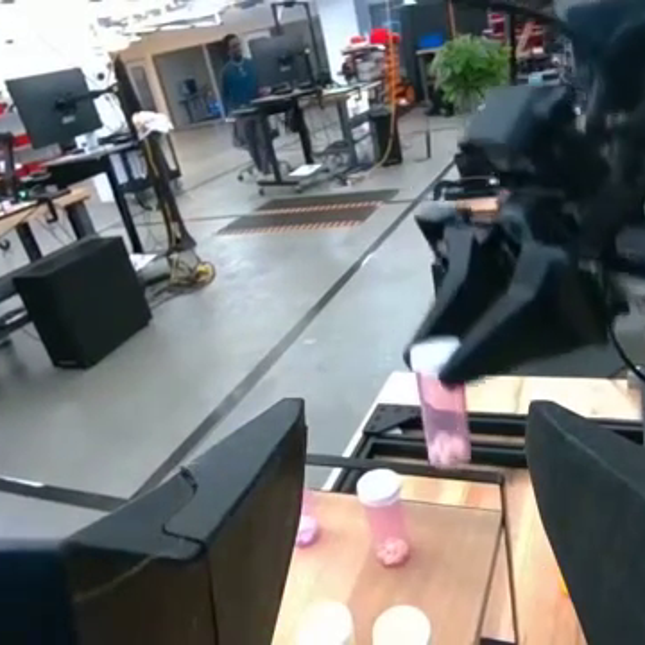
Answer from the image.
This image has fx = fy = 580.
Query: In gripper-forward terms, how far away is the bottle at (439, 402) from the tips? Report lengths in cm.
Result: About 13.5 centimetres
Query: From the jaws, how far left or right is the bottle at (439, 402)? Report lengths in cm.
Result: Right: 1.8 centimetres
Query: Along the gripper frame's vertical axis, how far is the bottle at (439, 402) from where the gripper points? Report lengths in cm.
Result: Down: 6.4 centimetres
